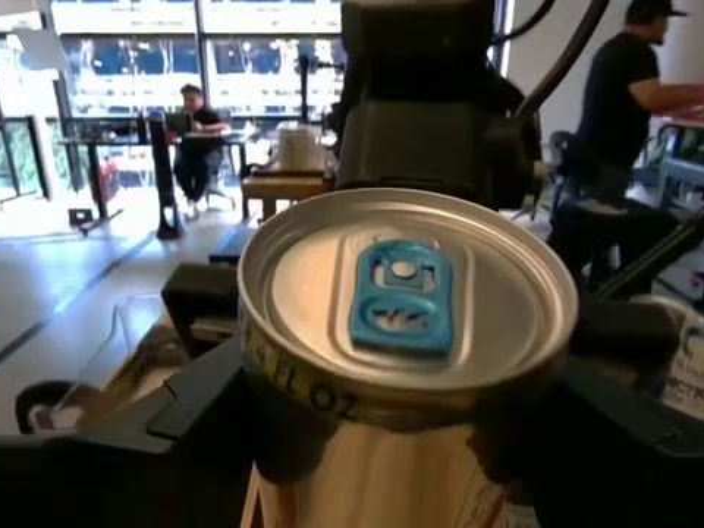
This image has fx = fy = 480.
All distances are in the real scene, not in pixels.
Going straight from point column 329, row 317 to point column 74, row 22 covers 16.5 ft.
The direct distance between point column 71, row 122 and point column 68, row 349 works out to 8.9 ft.
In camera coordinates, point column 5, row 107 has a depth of 13.1 ft.
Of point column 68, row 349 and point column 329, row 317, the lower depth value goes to point column 329, row 317.
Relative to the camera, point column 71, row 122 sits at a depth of 13.4 ft.
